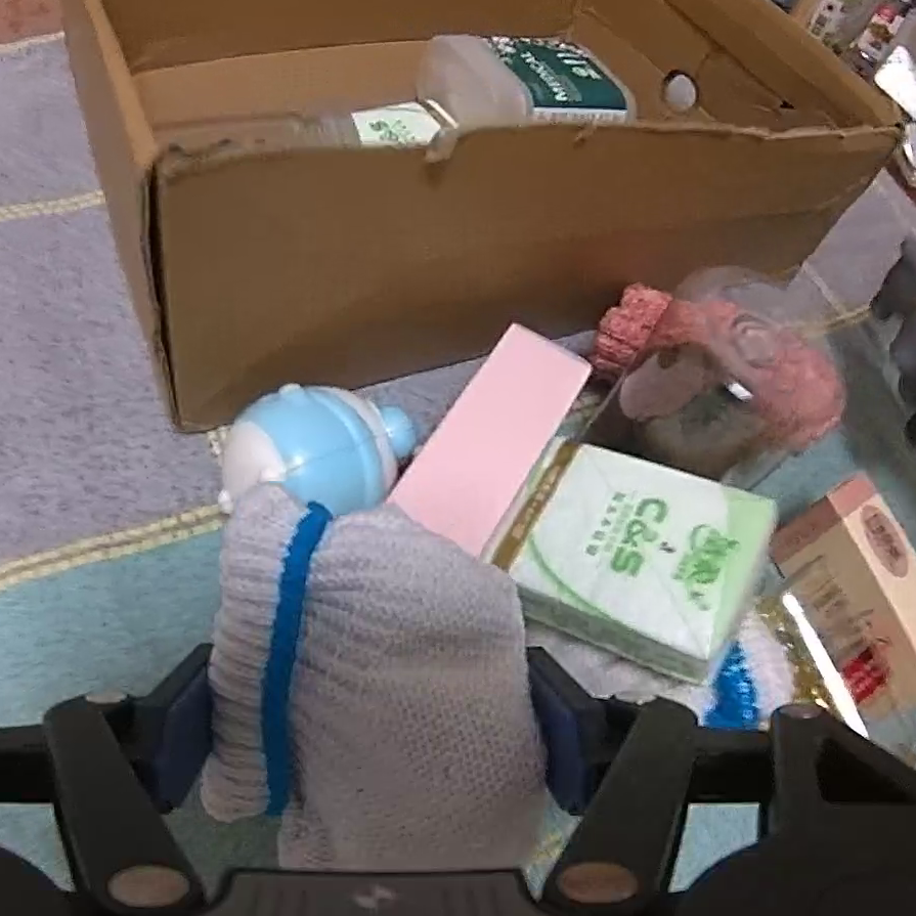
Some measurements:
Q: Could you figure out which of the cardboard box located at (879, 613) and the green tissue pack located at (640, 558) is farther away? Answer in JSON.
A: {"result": "cardboard box"}
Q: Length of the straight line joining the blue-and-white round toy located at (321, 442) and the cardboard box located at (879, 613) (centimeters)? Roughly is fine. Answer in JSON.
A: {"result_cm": 18}
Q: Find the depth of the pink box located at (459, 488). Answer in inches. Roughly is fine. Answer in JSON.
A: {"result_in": 8}
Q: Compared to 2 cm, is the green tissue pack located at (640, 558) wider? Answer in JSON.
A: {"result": true}
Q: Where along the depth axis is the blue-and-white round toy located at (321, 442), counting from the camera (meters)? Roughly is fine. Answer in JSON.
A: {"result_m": 0.19}
